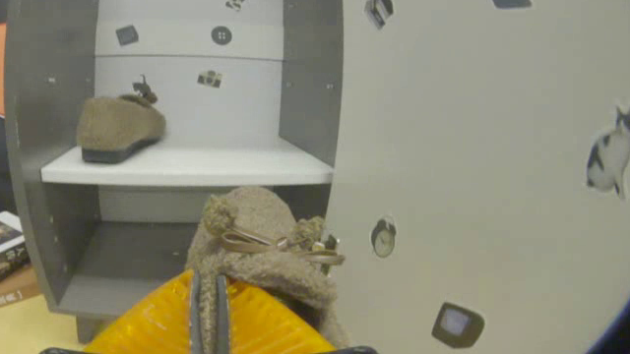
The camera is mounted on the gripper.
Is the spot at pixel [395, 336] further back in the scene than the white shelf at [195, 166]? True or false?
False.

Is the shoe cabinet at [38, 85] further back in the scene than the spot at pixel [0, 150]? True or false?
False.

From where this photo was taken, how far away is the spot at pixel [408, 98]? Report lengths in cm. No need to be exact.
24

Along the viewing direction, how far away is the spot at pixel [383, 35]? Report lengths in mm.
255

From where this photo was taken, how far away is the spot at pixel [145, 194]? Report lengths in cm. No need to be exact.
51

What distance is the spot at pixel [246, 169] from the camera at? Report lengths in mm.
356

